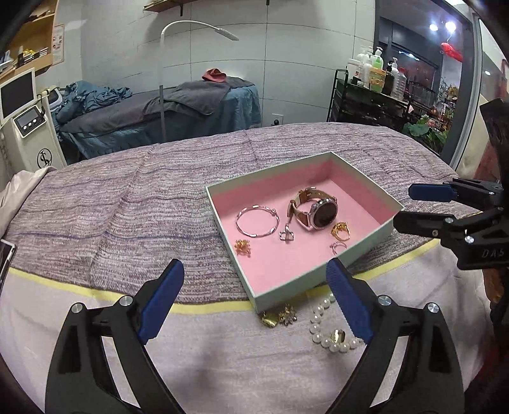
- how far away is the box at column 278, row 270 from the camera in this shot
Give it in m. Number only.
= 0.197
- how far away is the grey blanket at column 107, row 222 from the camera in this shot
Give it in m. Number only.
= 0.229
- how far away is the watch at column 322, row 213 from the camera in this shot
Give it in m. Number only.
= 0.219
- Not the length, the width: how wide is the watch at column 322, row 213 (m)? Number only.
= 0.062
